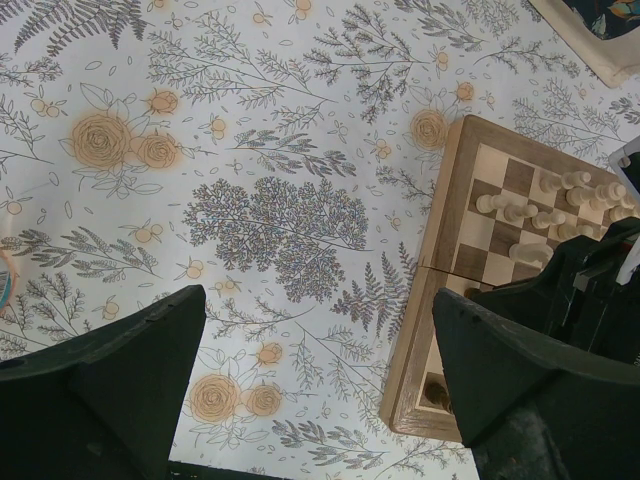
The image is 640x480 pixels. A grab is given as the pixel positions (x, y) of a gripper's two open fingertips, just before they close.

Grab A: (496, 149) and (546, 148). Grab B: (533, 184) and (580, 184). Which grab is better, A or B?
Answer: B

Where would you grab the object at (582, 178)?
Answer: [[557, 211], [558, 154]]

